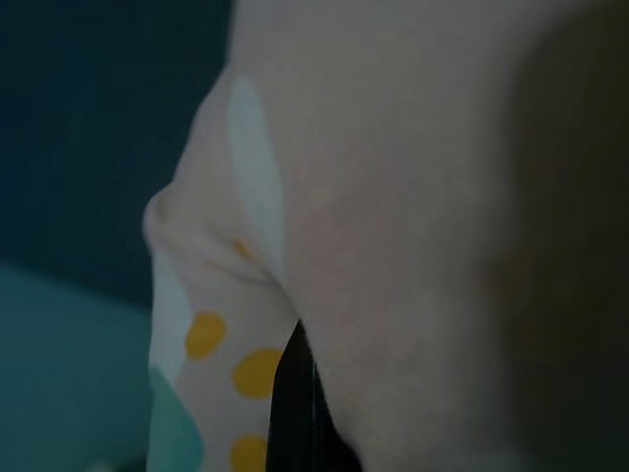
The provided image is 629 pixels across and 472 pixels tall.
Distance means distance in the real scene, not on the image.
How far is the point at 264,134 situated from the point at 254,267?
0.043 meters

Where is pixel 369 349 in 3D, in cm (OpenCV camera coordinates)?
(0.9, 2.0, 6.6)

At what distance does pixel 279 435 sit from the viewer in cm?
6.4

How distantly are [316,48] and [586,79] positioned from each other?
0.044 metres

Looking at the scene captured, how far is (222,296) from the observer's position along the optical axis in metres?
0.114

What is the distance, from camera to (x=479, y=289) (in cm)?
6.9

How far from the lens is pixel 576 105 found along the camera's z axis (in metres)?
0.066

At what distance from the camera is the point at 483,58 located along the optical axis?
0.221 ft

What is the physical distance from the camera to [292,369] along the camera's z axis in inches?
2.68

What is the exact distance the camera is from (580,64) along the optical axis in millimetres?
64

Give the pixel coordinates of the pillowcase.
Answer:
[393, 197]

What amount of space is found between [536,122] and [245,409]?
3.31 inches

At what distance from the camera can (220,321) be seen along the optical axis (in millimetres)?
111

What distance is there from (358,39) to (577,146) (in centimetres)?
4.1

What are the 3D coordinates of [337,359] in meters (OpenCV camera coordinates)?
(0.004, 0.021, 0.066)
